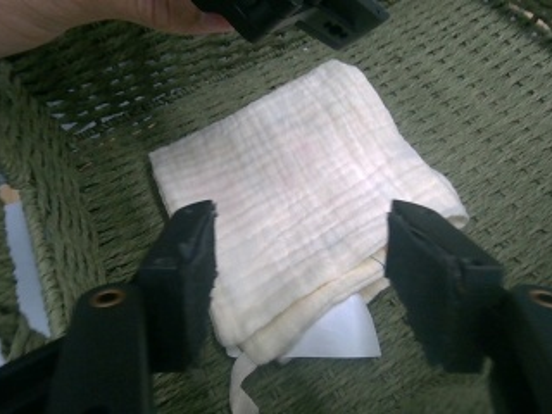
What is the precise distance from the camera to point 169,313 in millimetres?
72

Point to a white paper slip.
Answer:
(337, 332)

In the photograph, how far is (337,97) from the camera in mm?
236

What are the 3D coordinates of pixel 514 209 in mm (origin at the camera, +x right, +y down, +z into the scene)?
(145, 2, 229)

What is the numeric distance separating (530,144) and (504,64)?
74mm

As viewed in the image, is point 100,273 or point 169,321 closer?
point 169,321

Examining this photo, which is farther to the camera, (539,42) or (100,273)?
(539,42)

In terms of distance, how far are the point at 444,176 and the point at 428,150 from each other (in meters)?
0.030

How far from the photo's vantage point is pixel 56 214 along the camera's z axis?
0.605ft

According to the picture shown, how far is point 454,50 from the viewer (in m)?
0.295

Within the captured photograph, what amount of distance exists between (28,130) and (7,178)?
5.4 centimetres

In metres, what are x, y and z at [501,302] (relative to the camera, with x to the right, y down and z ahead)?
(0.041, 0.018, 0.069)

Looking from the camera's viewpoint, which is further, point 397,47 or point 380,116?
point 397,47

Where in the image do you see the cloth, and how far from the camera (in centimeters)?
(294, 173), 22.3 centimeters

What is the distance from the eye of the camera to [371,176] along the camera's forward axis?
21.4 centimetres

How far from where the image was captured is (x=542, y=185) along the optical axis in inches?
9.27

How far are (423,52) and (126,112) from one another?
0.233 meters

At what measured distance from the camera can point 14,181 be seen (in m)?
0.162

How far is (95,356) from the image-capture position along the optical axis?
2.13 inches
